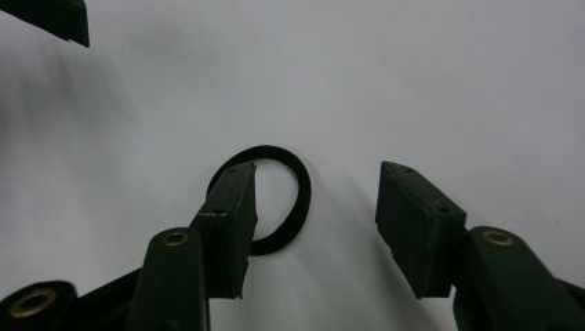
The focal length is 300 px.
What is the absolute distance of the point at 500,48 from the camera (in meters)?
0.156

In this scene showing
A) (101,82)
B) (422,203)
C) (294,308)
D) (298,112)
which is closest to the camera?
(422,203)

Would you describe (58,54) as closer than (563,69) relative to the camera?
No

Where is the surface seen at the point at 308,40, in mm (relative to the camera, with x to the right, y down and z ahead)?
(10, -73, 175)

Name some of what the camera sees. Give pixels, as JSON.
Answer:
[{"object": "ring", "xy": [276, 200]}]

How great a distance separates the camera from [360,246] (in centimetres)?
11.5

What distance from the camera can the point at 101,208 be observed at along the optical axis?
13.4 cm

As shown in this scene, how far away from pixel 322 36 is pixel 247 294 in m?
0.143

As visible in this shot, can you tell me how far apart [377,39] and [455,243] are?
0.444 ft

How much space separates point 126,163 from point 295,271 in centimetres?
9.7

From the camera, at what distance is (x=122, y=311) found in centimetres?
6.0

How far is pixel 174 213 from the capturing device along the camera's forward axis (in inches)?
5.11

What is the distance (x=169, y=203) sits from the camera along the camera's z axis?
132 mm

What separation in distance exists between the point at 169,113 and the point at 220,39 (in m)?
0.060

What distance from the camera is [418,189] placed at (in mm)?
78

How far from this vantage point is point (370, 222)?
0.390 feet

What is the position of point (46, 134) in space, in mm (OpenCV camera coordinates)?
(-132, -16, 160)

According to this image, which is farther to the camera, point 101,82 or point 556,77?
point 101,82
